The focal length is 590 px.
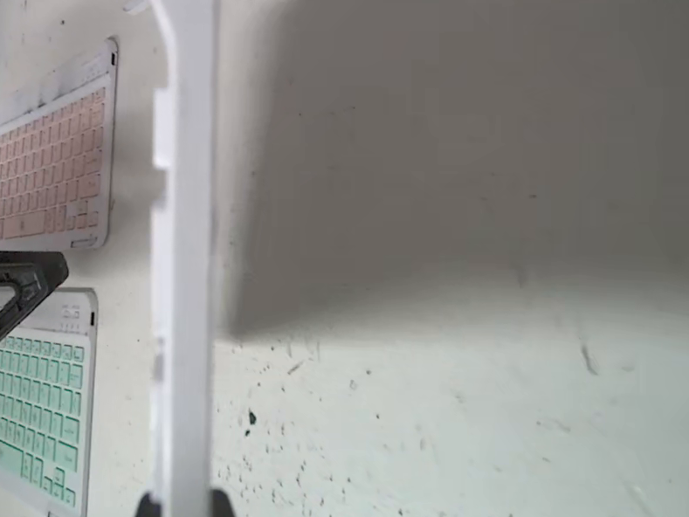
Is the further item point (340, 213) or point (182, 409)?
point (340, 213)

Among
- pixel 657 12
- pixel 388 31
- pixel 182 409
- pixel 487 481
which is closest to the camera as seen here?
pixel 182 409

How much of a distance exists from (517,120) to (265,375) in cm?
15.8

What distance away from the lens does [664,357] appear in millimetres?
216

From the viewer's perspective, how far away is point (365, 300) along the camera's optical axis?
0.898 ft

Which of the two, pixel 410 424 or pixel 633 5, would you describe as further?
pixel 410 424

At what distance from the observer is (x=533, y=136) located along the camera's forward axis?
0.239m

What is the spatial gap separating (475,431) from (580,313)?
55mm

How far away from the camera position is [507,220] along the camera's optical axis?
0.795 feet

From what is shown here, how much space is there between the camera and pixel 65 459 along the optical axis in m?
0.399

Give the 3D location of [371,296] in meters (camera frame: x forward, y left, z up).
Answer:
(0.273, -0.009, -0.014)

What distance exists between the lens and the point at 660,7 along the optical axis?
0.219 metres

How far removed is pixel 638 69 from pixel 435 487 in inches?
6.14

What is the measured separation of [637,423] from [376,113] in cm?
14.0

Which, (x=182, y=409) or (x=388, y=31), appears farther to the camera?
(x=388, y=31)

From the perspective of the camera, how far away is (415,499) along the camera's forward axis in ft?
0.845

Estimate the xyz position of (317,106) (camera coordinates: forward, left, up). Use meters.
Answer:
(0.295, 0.015, 0.071)

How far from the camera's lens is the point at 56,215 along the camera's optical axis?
1.412 ft

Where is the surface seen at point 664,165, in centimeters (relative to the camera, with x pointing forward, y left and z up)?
(21.7, -9.5, 2.9)

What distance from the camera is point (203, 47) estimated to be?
0.185ft

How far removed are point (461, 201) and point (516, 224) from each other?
0.022 metres

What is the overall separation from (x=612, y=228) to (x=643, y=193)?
0.013 metres

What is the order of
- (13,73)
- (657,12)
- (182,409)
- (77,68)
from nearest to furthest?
(182,409) < (657,12) < (77,68) < (13,73)
